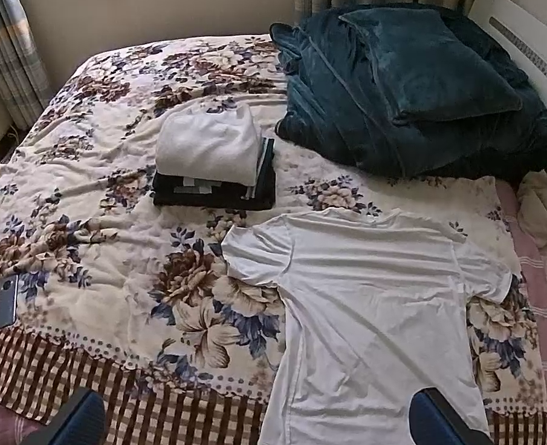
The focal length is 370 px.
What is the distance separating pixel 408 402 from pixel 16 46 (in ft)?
8.084

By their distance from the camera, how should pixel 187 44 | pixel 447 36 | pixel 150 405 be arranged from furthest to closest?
pixel 187 44 → pixel 447 36 → pixel 150 405

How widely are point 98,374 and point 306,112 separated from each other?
2.984 feet

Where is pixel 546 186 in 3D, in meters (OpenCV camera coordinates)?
(0.856, -0.149, 0.928)

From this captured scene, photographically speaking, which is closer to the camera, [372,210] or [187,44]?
[372,210]

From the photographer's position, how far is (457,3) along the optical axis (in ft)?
4.842

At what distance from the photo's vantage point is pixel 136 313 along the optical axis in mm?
737

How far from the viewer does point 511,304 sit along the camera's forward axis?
76.0cm

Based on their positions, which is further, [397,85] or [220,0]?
[220,0]

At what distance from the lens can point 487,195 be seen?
98.7 cm

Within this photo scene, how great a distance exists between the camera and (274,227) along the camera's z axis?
868 mm

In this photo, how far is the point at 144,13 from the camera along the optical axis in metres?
1.743

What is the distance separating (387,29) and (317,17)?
0.337m

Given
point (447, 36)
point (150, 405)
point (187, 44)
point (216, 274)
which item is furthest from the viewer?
point (187, 44)

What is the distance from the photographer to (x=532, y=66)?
40.86 inches

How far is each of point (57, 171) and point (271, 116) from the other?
0.721m

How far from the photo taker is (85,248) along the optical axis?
849mm

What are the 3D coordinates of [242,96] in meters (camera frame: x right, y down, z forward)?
(-0.105, -0.445, 1.242)

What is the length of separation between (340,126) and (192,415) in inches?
32.35

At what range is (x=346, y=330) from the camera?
70.9 centimetres

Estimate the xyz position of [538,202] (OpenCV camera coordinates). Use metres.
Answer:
(0.808, -0.093, 0.916)

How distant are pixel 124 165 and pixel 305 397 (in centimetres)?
82.7

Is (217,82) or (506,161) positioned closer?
(506,161)
